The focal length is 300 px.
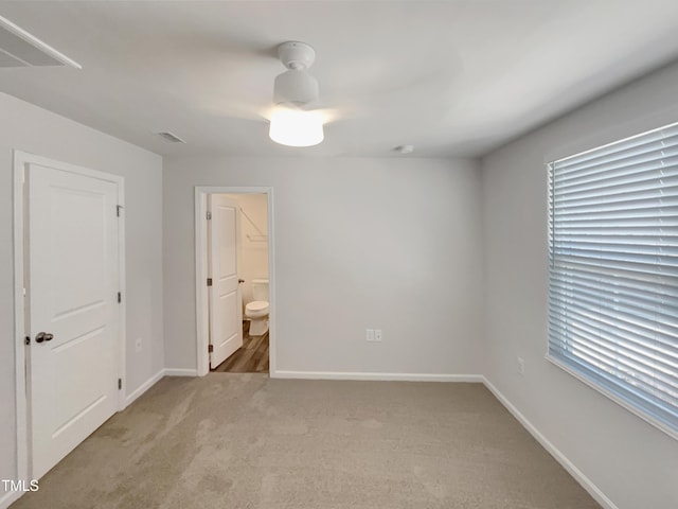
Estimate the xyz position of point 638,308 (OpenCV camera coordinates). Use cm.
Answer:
(153, 27, 154)

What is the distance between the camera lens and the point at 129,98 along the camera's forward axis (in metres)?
1.79

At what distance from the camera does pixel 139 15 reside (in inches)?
43.3

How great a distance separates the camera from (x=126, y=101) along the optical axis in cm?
183

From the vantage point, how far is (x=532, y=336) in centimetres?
239

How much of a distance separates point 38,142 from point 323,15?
6.74ft

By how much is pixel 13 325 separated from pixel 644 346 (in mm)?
3471

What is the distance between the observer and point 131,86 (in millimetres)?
1644

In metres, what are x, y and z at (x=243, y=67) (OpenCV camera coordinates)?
(-0.46, -0.89, 1.43)

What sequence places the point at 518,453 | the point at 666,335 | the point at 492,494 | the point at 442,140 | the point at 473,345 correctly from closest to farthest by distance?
the point at 666,335 < the point at 492,494 < the point at 518,453 < the point at 442,140 < the point at 473,345

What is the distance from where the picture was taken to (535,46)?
1271mm

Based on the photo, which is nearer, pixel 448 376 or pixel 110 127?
pixel 110 127

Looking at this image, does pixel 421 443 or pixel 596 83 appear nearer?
pixel 596 83

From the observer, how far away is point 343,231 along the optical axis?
3236 millimetres

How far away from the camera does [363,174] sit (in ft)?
10.5

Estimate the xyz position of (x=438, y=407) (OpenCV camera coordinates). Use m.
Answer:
(0.90, 1.38, 2.71)

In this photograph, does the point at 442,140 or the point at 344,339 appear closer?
the point at 442,140

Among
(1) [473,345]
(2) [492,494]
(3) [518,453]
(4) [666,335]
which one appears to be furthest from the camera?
(1) [473,345]

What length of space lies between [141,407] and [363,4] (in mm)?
3346

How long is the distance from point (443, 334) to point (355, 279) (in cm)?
112

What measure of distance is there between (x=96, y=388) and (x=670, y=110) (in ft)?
13.1

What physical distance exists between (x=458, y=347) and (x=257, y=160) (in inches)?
116

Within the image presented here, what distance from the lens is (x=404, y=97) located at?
1.76 meters
